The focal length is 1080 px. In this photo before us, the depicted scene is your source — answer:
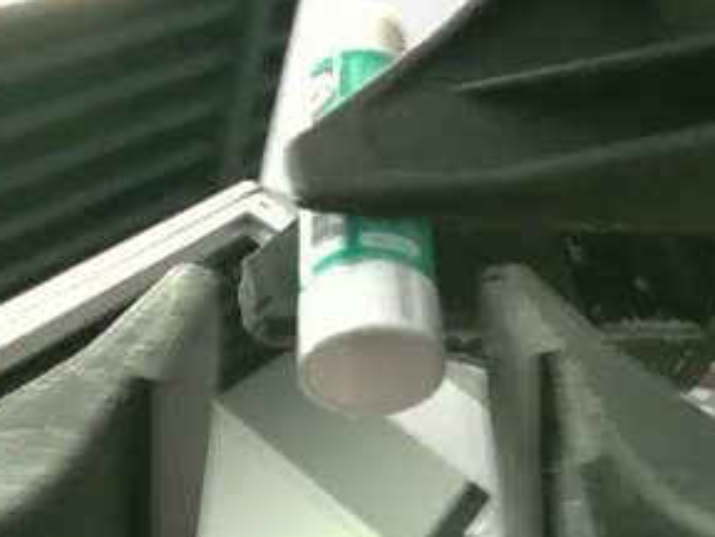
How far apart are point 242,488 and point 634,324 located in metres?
3.680

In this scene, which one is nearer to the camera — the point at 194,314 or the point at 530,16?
the point at 194,314

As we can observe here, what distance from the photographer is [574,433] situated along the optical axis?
113 mm

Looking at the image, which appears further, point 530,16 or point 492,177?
point 530,16

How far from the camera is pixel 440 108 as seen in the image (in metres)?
0.162

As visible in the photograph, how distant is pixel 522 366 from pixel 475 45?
2.47 inches

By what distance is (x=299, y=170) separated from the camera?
0.151m

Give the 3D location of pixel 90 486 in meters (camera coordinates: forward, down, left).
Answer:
(0.104, 0.020, 0.025)

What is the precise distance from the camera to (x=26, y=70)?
2632mm

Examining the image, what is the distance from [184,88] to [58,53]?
1.674 ft

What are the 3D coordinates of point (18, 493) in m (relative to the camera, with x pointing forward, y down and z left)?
(0.086, 0.017, 0.026)

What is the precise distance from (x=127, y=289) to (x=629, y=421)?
83.0 centimetres

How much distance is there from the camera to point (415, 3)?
823 mm

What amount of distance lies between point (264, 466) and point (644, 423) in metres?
3.795

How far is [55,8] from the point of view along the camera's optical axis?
103.75 inches

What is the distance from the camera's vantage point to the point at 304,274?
0.505 feet

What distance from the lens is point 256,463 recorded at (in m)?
3.836

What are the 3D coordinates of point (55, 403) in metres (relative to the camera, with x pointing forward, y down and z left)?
(0.108, 0.013, 0.030)

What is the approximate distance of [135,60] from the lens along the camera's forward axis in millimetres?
2896

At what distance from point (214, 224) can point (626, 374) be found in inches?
34.54
